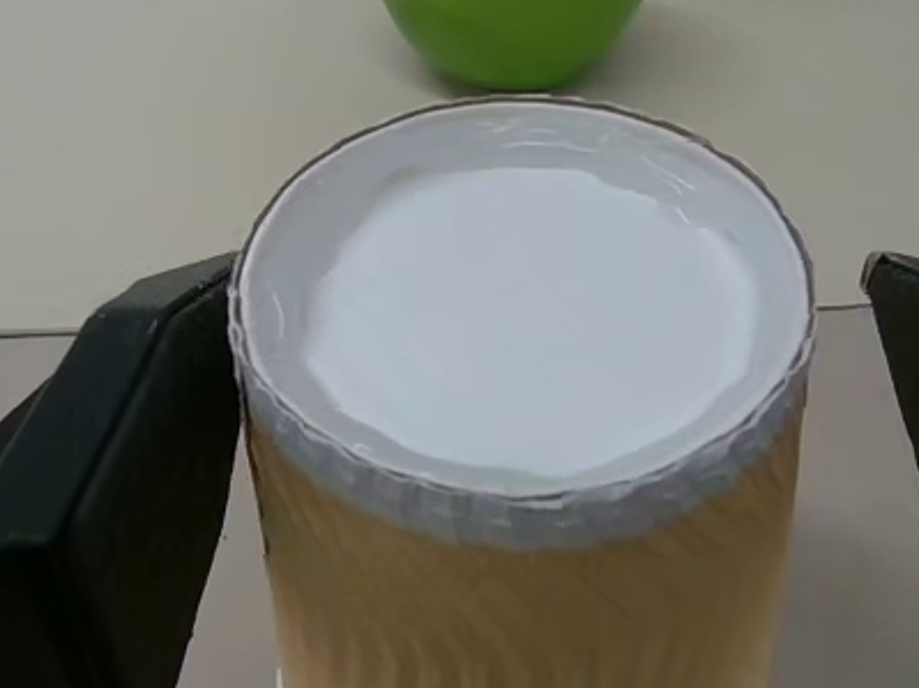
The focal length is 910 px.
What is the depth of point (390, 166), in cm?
9.6
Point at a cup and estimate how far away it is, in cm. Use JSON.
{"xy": [521, 320], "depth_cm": 8.1}
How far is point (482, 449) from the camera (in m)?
0.07
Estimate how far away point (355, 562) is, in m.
0.07
